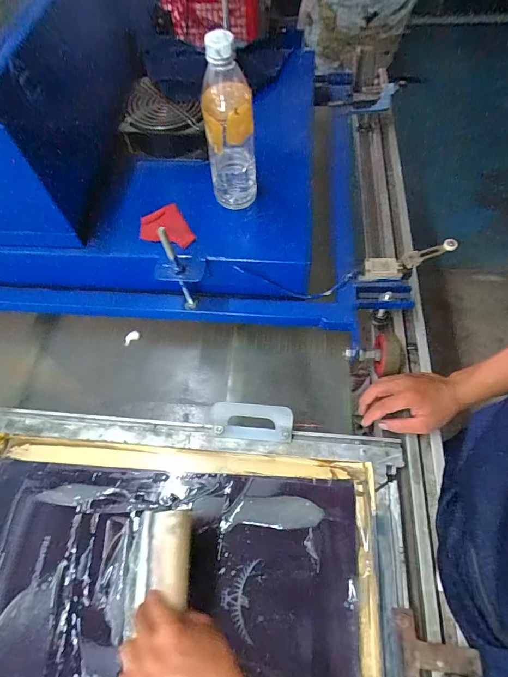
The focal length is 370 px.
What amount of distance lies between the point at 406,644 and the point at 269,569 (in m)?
0.176

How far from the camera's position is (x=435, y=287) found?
586 mm

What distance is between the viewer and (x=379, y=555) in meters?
0.477

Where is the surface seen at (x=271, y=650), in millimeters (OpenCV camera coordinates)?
(21, 386, 456)

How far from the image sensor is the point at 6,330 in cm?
62.8

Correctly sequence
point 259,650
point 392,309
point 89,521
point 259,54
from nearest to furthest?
point 259,650, point 89,521, point 392,309, point 259,54

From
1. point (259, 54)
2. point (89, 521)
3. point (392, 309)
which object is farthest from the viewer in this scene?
point (259, 54)

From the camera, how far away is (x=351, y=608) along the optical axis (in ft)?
1.559

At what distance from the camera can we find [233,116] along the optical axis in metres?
0.424

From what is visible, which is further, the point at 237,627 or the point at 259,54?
the point at 259,54

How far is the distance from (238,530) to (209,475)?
0.086 m

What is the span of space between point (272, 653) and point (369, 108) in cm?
95.6

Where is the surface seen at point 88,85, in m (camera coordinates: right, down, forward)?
(-0.241, -0.367, 0.535)

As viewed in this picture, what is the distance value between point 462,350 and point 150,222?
1.802 ft

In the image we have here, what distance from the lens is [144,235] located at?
541 millimetres

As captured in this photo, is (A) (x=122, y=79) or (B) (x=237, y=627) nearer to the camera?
(B) (x=237, y=627)

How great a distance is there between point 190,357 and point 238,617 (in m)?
0.378

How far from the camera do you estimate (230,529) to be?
51.8 cm

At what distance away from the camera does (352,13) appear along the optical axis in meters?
1.527

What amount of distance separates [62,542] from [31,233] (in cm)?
43.8

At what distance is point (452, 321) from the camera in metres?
0.612

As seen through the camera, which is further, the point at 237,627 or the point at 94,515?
the point at 94,515

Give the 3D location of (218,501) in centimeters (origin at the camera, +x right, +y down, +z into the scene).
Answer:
(-5.1, 23.7, 53.6)
